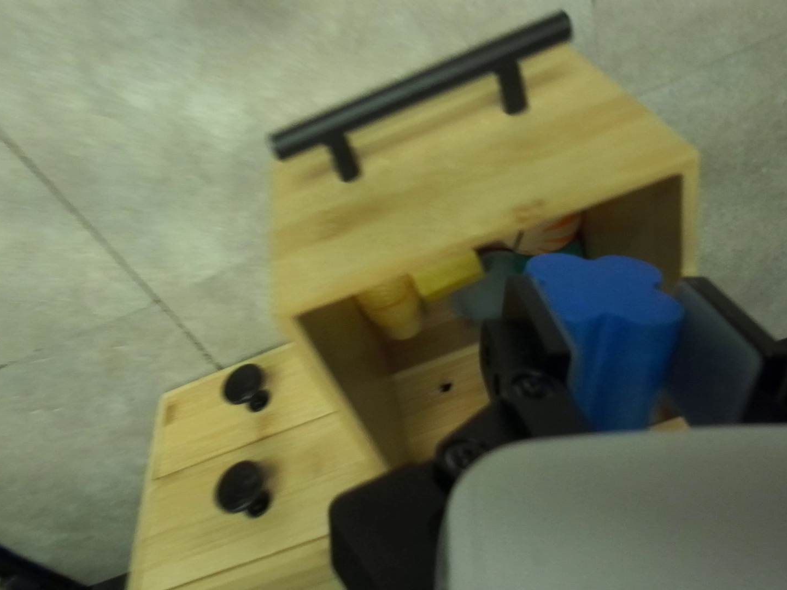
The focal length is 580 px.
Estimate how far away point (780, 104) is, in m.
0.357
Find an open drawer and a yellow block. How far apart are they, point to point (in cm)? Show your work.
Open drawer: at (491, 187), depth ≈ 21.6 cm
Yellow block: at (446, 276), depth ≈ 34.0 cm
Offset in the image plane ≈ 2.9 cm
Depth offset = 34.0 − 21.6 = 12.4 cm
Total distance = √(offset in the image plane² + depth offset²) = √(2.9² + 12.4²) = 12.7 cm
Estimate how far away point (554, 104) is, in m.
0.242
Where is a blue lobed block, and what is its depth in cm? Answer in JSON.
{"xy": [609, 329], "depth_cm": 14.7}
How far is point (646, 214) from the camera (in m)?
0.239
